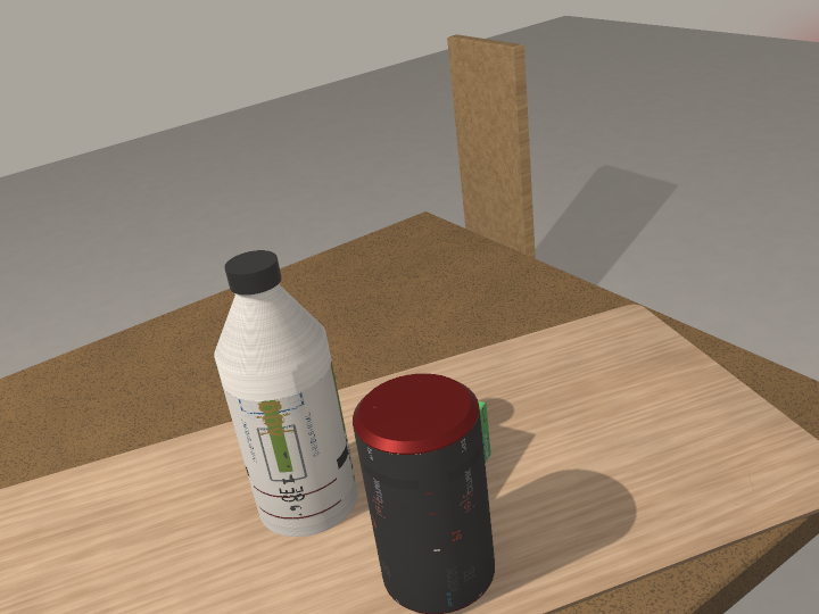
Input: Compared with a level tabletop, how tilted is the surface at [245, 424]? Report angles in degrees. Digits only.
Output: 89
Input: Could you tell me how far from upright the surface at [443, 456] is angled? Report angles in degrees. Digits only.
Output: 0
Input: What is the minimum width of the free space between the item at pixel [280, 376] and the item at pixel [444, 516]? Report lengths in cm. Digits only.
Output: 4.6
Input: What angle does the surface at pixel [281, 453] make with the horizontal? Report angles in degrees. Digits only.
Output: 90
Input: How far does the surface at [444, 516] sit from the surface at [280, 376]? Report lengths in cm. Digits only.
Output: 12.2
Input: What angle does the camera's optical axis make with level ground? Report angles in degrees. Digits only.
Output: 29
